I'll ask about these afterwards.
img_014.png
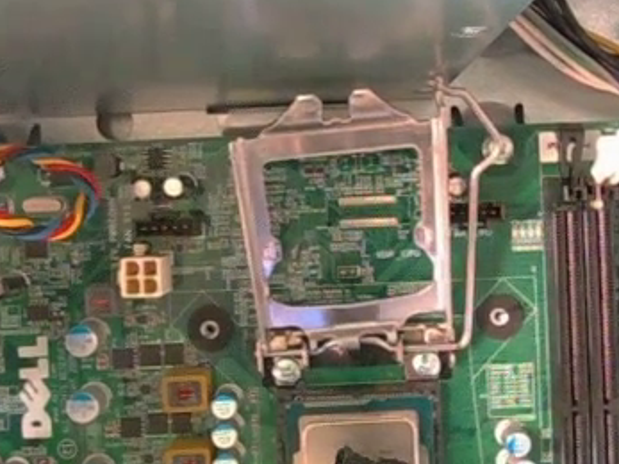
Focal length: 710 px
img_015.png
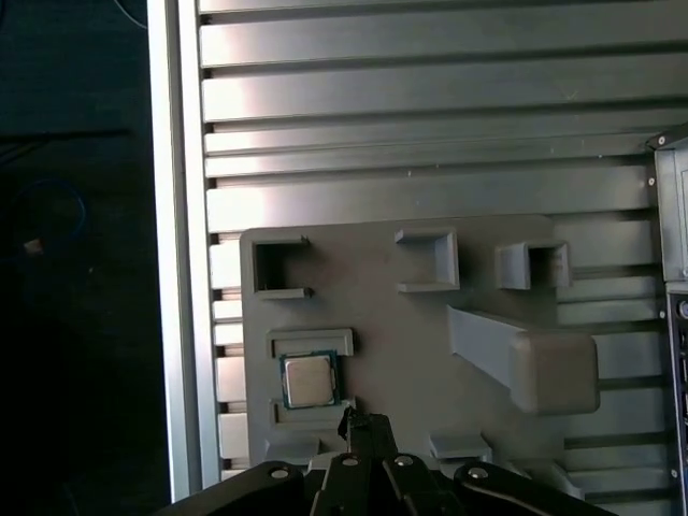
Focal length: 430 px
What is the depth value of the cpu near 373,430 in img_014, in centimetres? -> About 17.9 cm.
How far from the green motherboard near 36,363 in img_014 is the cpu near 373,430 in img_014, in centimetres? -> About 8.9 cm.
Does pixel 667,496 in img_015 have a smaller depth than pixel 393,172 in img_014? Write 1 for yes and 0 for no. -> 0
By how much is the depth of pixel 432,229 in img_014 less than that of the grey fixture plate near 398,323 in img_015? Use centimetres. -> 12.9 cm.
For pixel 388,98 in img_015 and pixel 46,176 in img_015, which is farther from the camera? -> Pixel 46,176 in img_015.
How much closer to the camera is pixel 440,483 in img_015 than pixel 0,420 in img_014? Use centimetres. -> 8.0 cm.
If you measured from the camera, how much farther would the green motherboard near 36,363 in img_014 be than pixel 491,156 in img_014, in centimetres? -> About 2.6 cm.
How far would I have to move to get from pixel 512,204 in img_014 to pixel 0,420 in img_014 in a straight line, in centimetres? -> About 14.5 cm.
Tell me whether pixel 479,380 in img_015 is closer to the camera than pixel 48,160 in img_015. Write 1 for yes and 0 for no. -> 1
